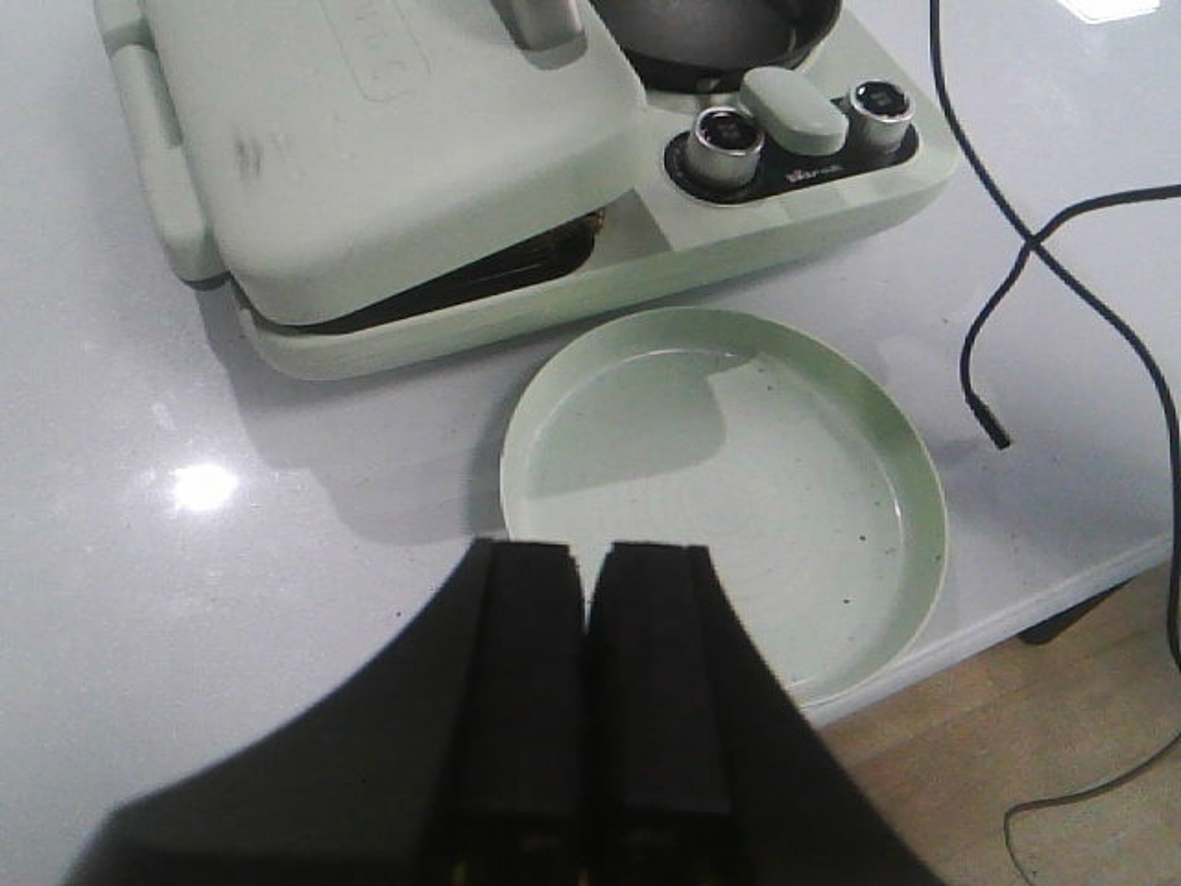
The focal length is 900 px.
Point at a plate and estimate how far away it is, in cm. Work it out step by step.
Location: (683, 425)
Edge pixels: (539, 373), (939, 595)
Size in pixels = √((939 - 539)² + (595 - 373)²) = 457 px
True size ≈ 18.6 cm
Depth = focal length × true size / size in pixels = 900 × 18.6 / 457 = 36.6 cm
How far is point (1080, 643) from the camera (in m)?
1.200
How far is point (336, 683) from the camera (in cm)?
33.1
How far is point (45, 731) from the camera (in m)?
0.313
